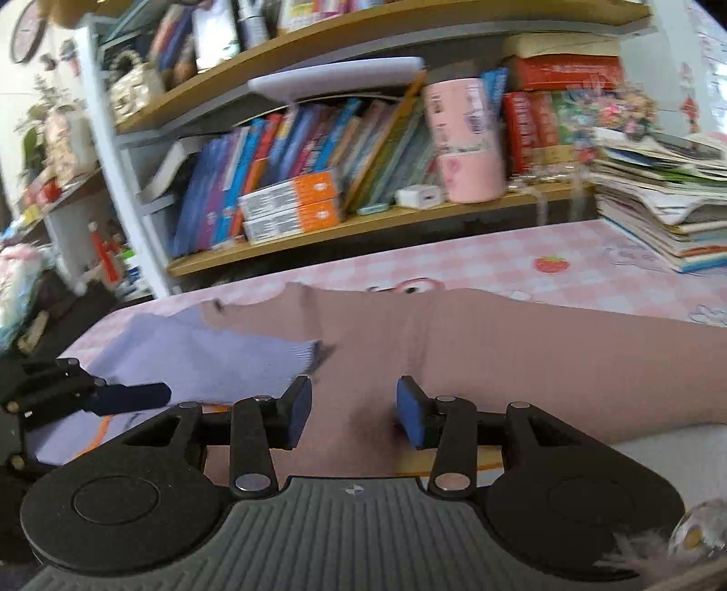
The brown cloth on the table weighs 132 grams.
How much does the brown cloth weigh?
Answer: 132 grams.
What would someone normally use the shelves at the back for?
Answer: Storing books and other items.
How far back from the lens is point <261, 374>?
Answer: That's 0.252 m.
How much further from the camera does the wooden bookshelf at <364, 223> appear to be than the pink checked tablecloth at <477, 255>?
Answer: 0.102 m farther.
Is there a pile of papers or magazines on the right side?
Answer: Yes, there is.
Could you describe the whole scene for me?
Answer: A black gripper reaches toward a table with a pink checked tablecloth, where brown and bluish-purple cloths are spread out. Behind it are shelves full of colorful books, with a pink cylindrical container and some orange and white boxes among them. A messy stack of papers or magazines sits on the right.
